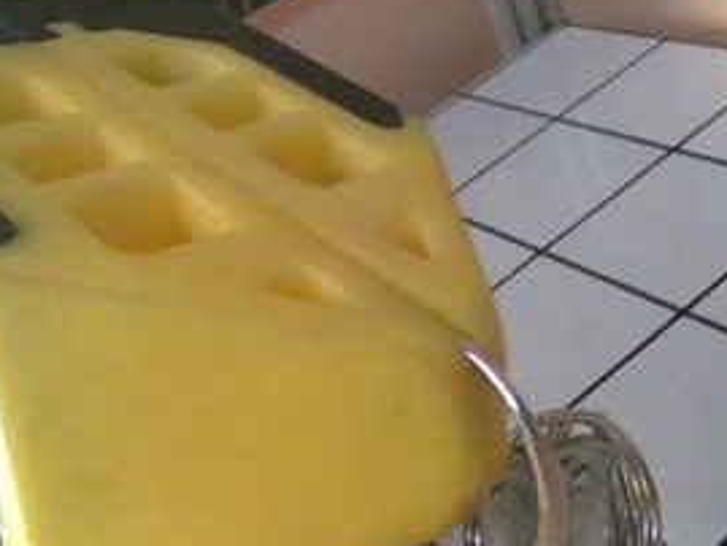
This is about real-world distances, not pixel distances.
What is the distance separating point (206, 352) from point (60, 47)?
4.9 cm

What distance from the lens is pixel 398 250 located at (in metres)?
0.084

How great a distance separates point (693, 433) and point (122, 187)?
0.369 m

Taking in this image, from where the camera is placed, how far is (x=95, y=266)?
7.5 cm

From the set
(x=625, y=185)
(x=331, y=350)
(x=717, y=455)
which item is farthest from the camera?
(x=625, y=185)

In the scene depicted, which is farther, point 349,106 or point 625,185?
point 625,185

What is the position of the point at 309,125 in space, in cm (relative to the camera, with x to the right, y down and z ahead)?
(-0.5, -1.4, 10.2)

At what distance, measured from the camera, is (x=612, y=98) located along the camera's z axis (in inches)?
25.93

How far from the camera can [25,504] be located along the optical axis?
76 mm

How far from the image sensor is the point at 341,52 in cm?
76.0

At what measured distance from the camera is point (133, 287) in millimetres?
74

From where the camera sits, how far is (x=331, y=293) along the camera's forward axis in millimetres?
78

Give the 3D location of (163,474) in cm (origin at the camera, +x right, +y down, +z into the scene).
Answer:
(-1.4, 1.4, 7.6)

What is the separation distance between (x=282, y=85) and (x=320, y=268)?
1.36 inches

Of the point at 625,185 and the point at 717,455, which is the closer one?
the point at 717,455

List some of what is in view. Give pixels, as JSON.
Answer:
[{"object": "keyring", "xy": [560, 531]}]

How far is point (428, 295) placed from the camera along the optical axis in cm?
8.0
